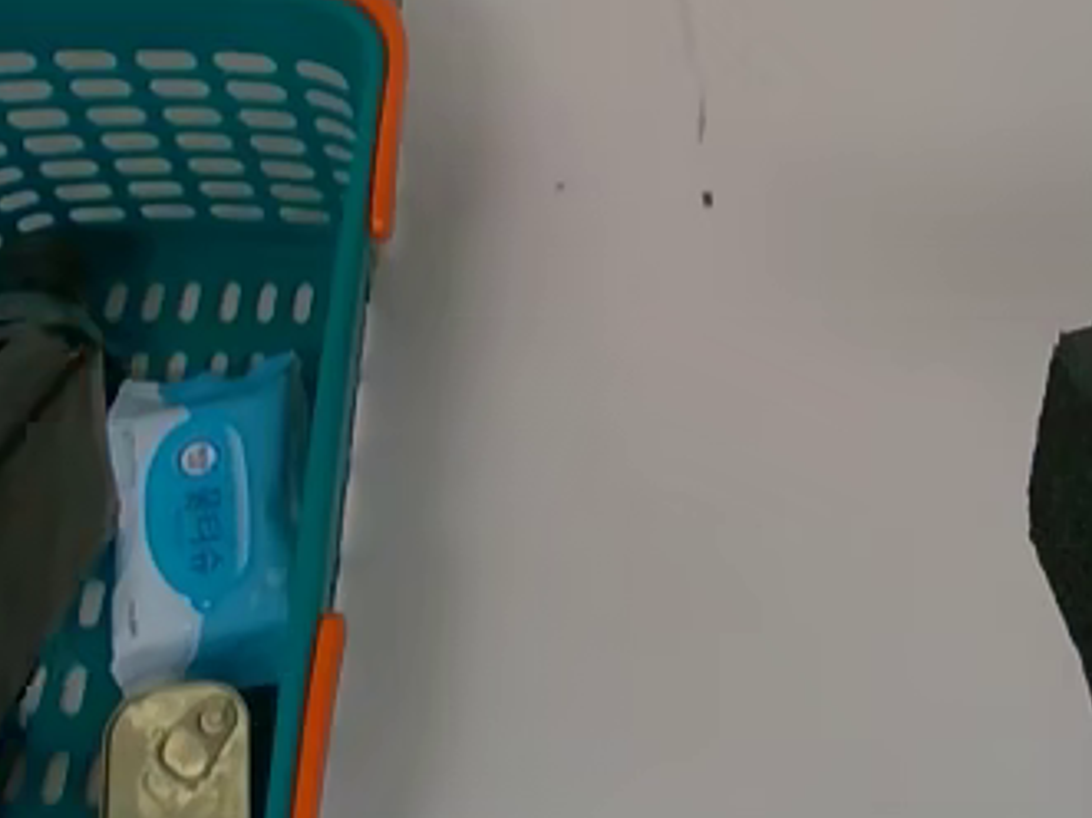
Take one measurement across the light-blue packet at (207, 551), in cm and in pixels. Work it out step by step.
Real size ≈ 13.0 cm
Endpoints: (205, 378), (210, 679)
Apparent size = √((210 - 205)² + (679 - 378)²) = 301 px
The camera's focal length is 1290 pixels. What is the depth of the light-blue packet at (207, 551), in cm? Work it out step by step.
Distance = focal length · real size / apparent size = 1290 · 13.0 / 301 = 55.7 cm
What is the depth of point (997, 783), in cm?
40.5
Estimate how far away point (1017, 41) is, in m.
0.537
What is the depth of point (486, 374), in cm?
46.8
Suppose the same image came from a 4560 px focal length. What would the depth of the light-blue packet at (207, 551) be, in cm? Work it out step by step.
Distance = focal length · real size / apparent size = 4560 · 13.0 / 301 = 196.9 cm
